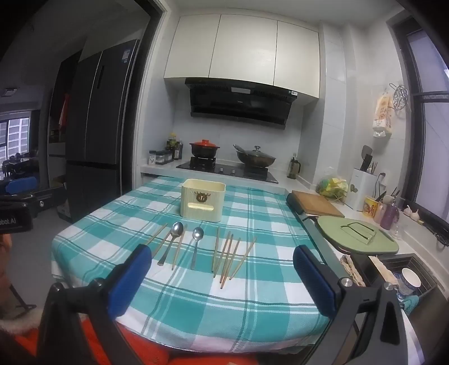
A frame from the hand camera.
Any idea how far the cream utensil holder at pixel (201, 196) is from the teal checked cloth at pixel (264, 309)?
=> 425 mm
Hey, how wide's the cream utensil holder at pixel (201, 196)?
=> 155 mm
What is the distance between the camera and the wooden cutting board at pixel (314, 204)?
=> 754 mm
